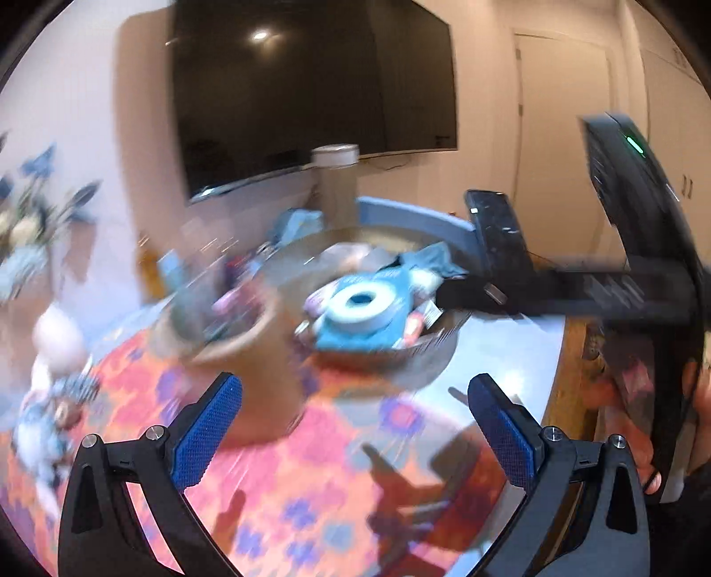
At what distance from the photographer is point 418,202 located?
1.005 m

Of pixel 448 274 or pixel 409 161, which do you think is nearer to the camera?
pixel 448 274

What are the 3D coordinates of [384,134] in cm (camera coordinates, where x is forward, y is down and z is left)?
(59.1, -40.2, -7.8)

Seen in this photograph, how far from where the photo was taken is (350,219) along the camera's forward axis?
1.503 ft

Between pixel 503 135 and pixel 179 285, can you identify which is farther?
pixel 503 135

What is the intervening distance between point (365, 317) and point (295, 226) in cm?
32.9

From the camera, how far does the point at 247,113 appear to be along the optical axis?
34.2 cm

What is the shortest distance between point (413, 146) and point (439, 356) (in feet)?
2.113

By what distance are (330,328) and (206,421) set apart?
0.200 m

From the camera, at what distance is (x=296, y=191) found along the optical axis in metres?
0.589

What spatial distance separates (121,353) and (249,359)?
306 millimetres

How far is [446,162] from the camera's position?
1046 millimetres

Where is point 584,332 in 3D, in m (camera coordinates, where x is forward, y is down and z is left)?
(1.236, 0.226, -1.442)

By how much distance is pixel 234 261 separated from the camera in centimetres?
18.5

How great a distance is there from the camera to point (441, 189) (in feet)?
3.623

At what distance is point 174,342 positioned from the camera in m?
0.150

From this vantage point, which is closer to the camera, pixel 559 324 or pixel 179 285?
pixel 179 285
